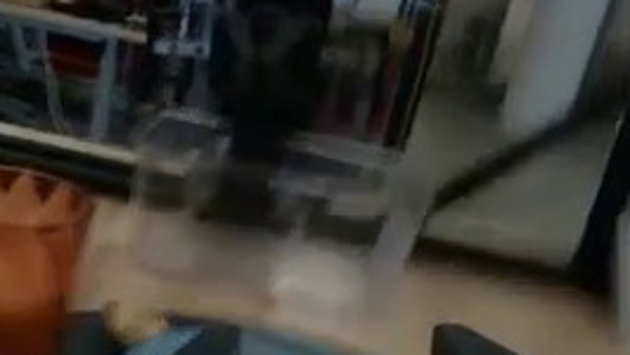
Looking through the camera, the surface at (67, 226) is about 0.354 meters away.
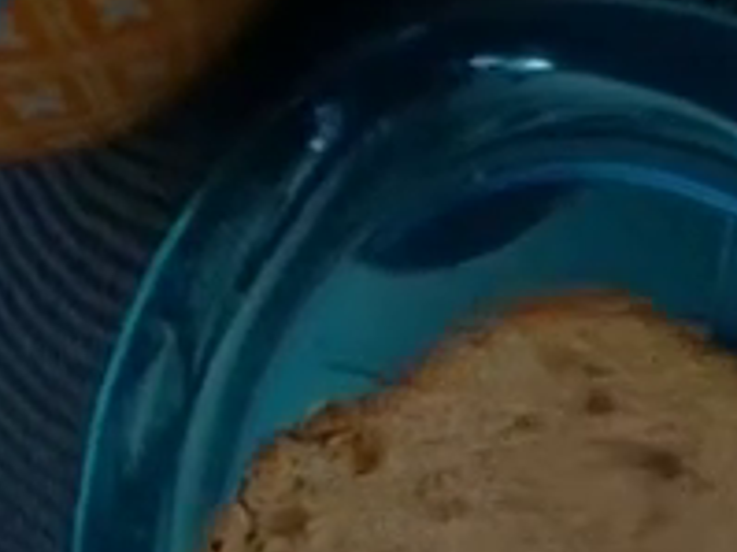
Looking through the camera, the surface at (601, 61) is about 0.155 meters away.
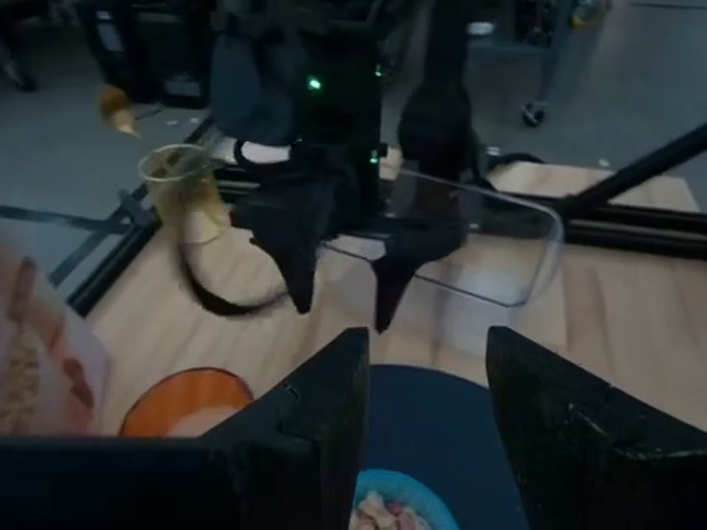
Looking through the camera, the surface at (226, 302) is about 0.564 meters away.
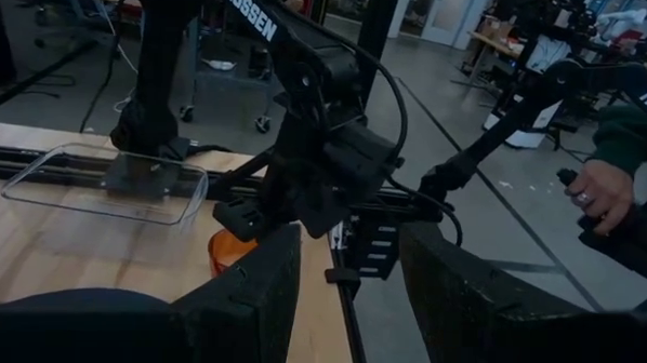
Looking through the camera, the surface at (135, 102) is about 0.567 meters away.
